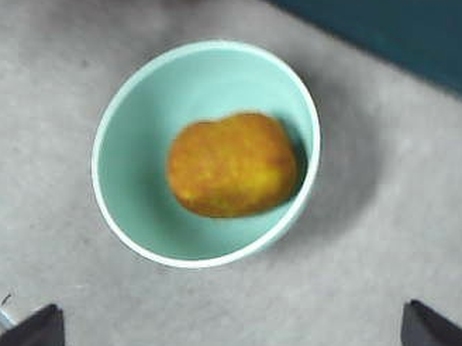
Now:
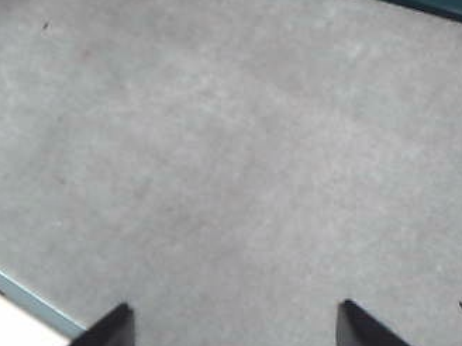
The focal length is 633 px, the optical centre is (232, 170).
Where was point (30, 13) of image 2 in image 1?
[70, 48]
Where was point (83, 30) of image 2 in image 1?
[122, 75]
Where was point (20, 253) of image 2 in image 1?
hidden
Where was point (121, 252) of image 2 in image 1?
[138, 329]
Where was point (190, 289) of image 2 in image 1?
out of view
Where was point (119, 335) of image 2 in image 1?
on the gripper
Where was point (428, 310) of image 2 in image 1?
out of view
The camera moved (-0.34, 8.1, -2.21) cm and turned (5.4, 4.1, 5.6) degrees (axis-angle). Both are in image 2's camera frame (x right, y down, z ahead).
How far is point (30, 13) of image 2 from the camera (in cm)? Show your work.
Match in image 1: (70, 48)
Lens distortion: small
With the camera's turn undone = (70, 48) rotated by (-5.4, -4.1, -5.6) degrees = (15, 126)
Disparity in y = 126 - 13 = 113 px
Pixels from centre = 126 - 170 = -44 px
Depth = (focal length * move down - pixels from centre * move ahead) / disparity = (633 * 8.1 - (-44) * (-2.21)) / 113 = (5127.3 - 97.24) / 113 = 5030.06 / 113 = 44.5 cm
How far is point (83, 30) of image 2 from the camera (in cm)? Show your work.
Match in image 1: (122, 75)
Lens distortion: small
With the camera's turn undone = (122, 75) rotated by (-5.4, -4.1, -5.6) degrees = (70, 148)
Disparity in y = 148 - 30 = 118 px
Pixels from centre = 148 - 170 = -22 px
Depth = (focal length * move down - pixels from centre * move ahead) / disparity = (633 * 8.1 - (-22) * (-2.21)) / 118 = (5127.3 - 48.62) / 118 = 5078.68 / 118 = 43.0 cm
